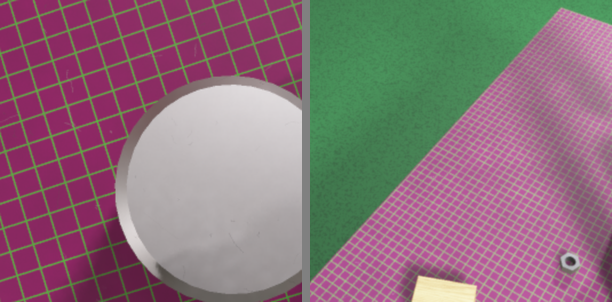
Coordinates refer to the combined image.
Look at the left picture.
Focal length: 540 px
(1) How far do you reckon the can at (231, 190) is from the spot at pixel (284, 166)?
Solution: 1.8 cm
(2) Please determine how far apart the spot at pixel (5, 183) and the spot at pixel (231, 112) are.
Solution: 15.2 cm
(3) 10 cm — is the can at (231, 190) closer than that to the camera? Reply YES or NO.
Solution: NO
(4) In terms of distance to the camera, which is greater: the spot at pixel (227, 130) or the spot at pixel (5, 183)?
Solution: The spot at pixel (5, 183)
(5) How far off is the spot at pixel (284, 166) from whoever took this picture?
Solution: 17.1 cm
